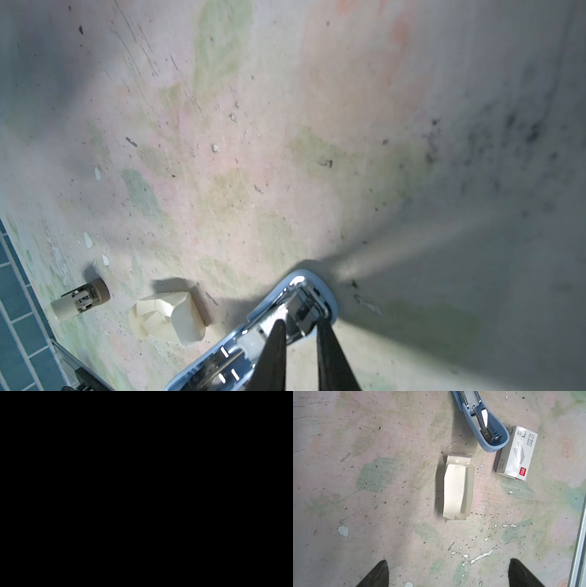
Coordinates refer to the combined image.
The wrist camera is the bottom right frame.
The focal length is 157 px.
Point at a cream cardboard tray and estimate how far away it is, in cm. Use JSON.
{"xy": [457, 489], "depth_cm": 18.7}
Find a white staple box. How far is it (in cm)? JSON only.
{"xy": [515, 452], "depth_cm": 18.2}
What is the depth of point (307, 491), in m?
0.155
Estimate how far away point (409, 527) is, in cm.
17.8
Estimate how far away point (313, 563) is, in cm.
16.0
